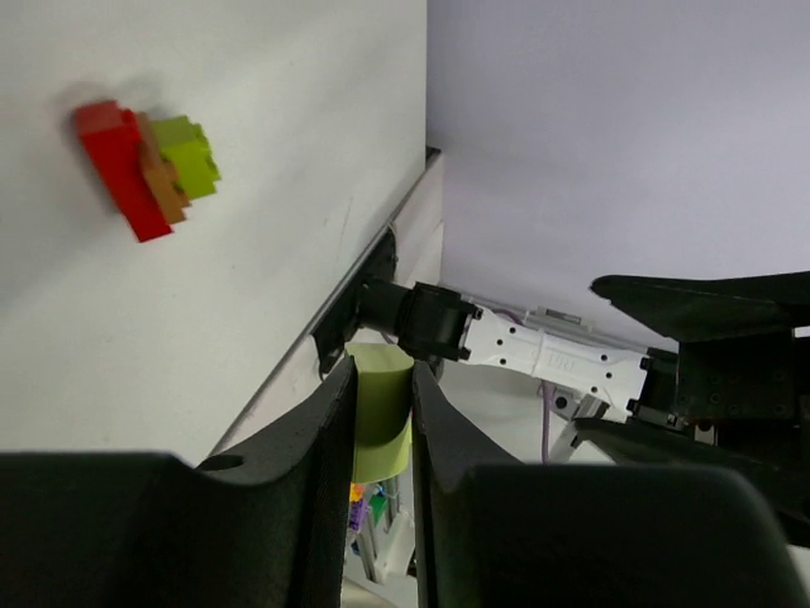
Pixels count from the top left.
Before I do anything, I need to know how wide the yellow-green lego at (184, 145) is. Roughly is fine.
2 cm

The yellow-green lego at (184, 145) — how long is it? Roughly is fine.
4 cm

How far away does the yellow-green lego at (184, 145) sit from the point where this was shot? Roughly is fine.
24 cm

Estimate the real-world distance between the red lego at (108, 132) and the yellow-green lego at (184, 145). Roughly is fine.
3 cm

